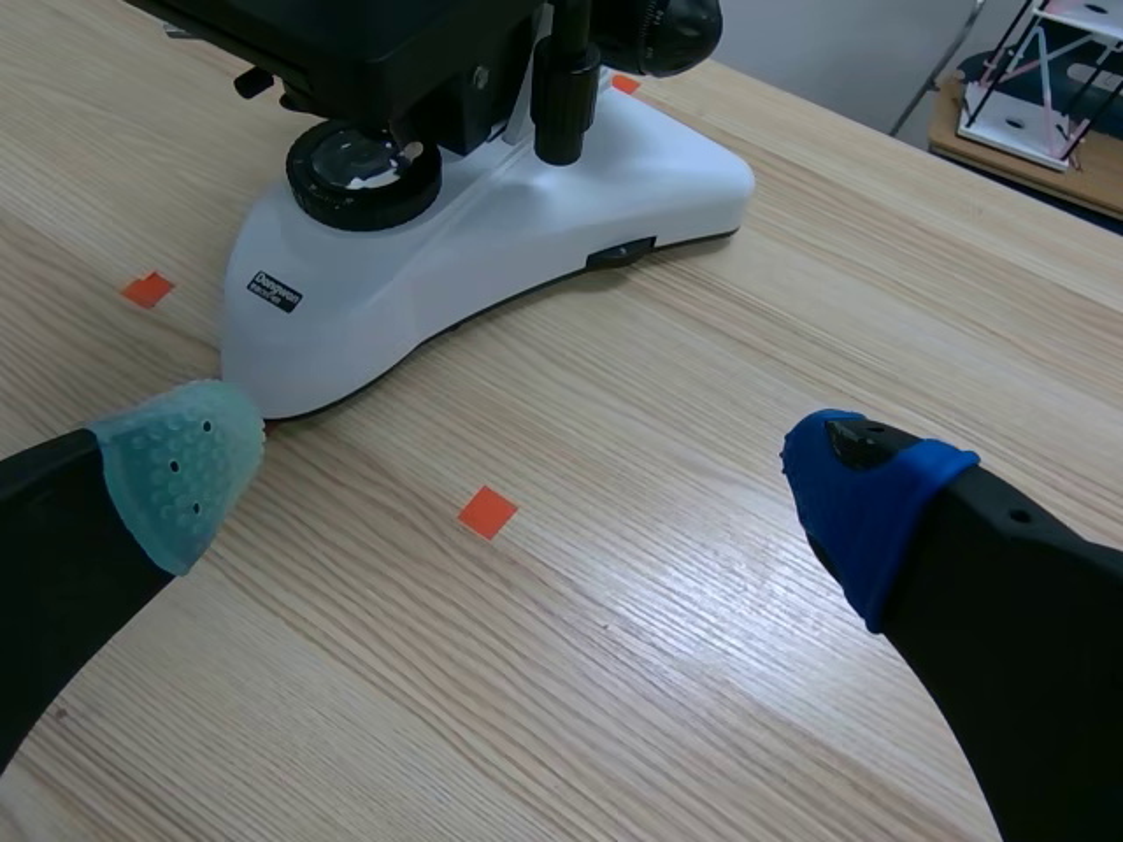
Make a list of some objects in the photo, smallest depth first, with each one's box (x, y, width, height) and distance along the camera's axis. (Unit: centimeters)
- orange tape square: [458, 486, 60, 54]; 30.5 cm
- white and black microscope: [128, 0, 627, 419]; 30.8 cm
- orange tape square: [121, 272, 53, 37]; 34.7 cm

